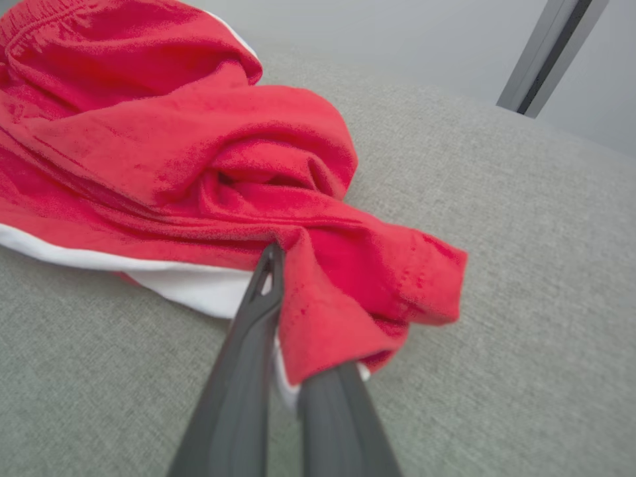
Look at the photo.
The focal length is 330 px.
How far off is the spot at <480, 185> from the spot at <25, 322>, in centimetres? 24.2cm
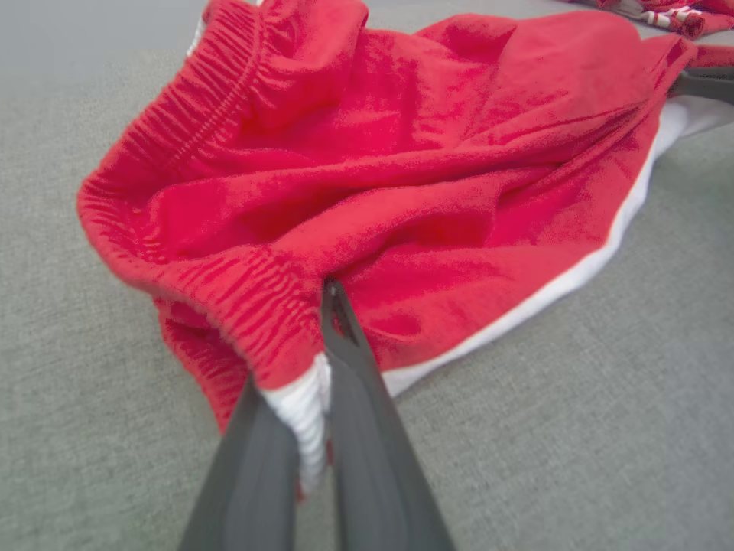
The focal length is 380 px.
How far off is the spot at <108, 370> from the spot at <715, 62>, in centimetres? 30.0cm
